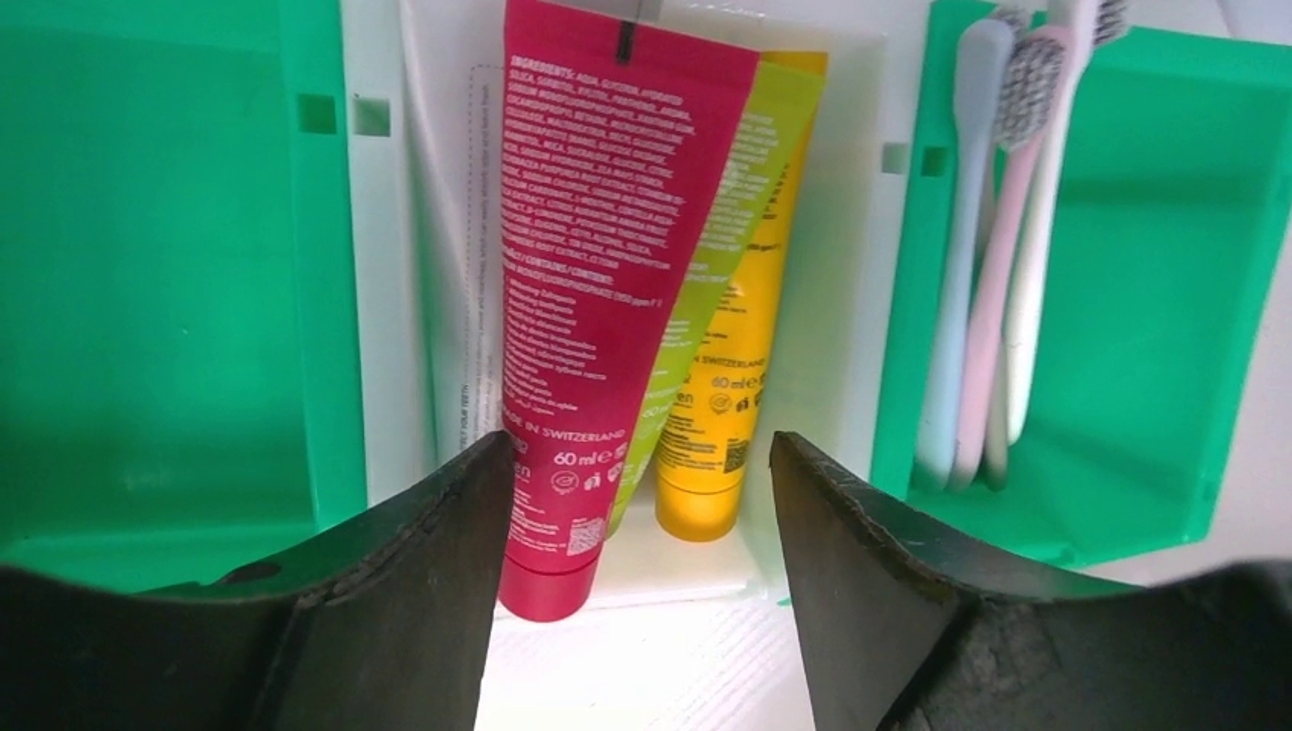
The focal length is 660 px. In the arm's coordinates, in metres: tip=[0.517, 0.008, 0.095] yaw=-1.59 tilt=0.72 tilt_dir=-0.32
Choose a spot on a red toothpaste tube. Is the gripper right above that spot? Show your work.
Red toothpaste tube: pixel (625, 90)
Spot straight below the gripper: (637, 439)
Error right in the image ≈ -0.007 m
Error up in the image ≈ 0.072 m
Image right, in the arm's axes = (cos(yaw), sin(yaw)) = (cos(-1.59), sin(-1.59)) = (-0.019, -1.000)
Image up, in the arm's axes = (-sin(yaw), cos(yaw)) = (1.000, -0.019)
Move = error right · image right + error up · image up = -0.007 · (-0.019, -1.000) + 0.072 · (1.000, -0.019) = (0.072, 0.006) m
Target = tip + move = (0.517, 0.008) + (0.072, 0.006) = (0.589, 0.014) m
Distance to move = √(0.072² + 0.006²) = 0.072 m
Lined up (within 0.02 m)? 0.072 ≥ 0.02, so no
